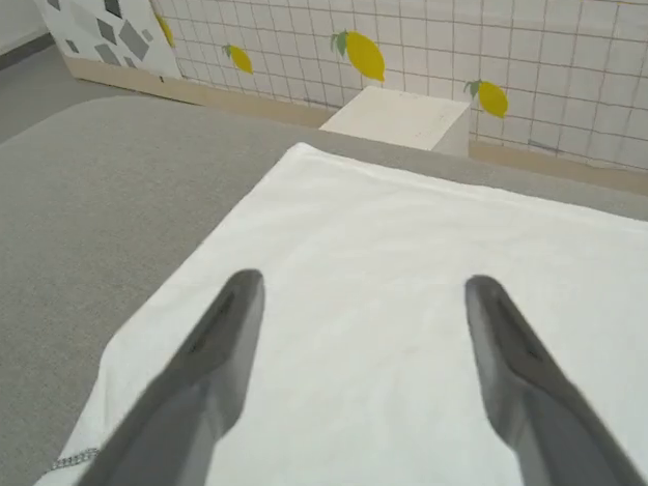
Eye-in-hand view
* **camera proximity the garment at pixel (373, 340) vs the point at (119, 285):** garment at pixel (373, 340)
